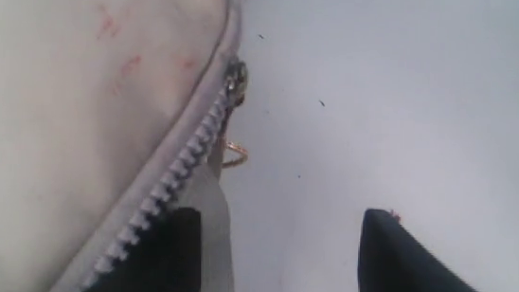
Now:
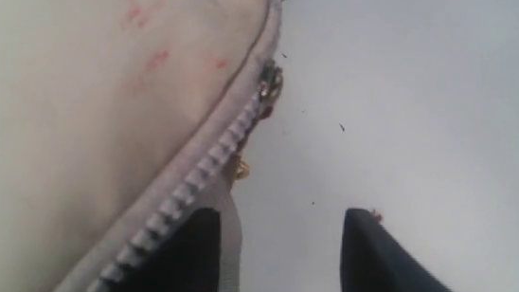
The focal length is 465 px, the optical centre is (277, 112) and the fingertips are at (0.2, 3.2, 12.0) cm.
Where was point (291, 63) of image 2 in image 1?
[267, 44]
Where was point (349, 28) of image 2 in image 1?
[322, 7]
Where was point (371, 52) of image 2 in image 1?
[346, 29]
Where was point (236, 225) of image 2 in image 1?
[223, 212]
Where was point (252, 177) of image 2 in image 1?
[248, 162]
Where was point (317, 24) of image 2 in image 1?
[290, 4]
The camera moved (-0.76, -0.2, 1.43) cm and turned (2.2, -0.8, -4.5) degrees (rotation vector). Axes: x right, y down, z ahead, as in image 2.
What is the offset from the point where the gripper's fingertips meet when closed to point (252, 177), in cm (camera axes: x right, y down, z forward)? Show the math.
Match in image 1: (248, 162)
Lens distortion: small
Without the rotation = (248, 162) rotated by (-2.2, 0.8, 4.5) degrees = (250, 178)
Disparity in x = 250 - 252 = -2 px, too small to triangulate
Estimated depth ≈ 24.0 cm
Right of the camera = (x - centre x) × depth / focal length = (252 - 277) × 24.0 / 465 = -1.3 cm
Down from the camera = (y - centre y) × depth / focal length = (177 - 112) × 24.0 / 465 = 3.4 cm
Offset = (right, down, depth) - fingertips = (-1.3, 3.4, 24.0) - (0.2, 3.2, 12.0) = (-1.5, 0.2, 12.0) cm
Would closing now pinch that exact spot? no
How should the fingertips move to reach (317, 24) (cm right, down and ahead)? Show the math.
Match in image 1: (290, 4)
Lens distortion: small
Without the rotation = (290, 4) rotated by (-2.2, 0.8, 4.5) degrees = (304, 24)
Disparity in x = 304 - 317 = -13 px
Pixels from centre = 304 - 277 = 27 px
Depth = (focal length × move right - pixels from centre × move ahead) / disparity = (465 × (-0.76) - 27 × 1.43) / (-13) = (-353.4 - 38.61) / (-13) = -392.01 / (-13) = 30.2 cm
Right of the camera = (x - centre x) × depth / focal length = (317 - 277) × 30.2 / 465 = 2.6 cm
Down from the camera = (y - centre y) × depth / focal length = (24 - 112) × 30.2 / 465 = -5.7 cm
Offset = (right, down, depth) - fingertips = (2.6, -5.7, 30.2) - (0.2, 3.2, 12.0) = (2.4, -8.9, 18.2) cm
Would closing now pinch that exact spot? no
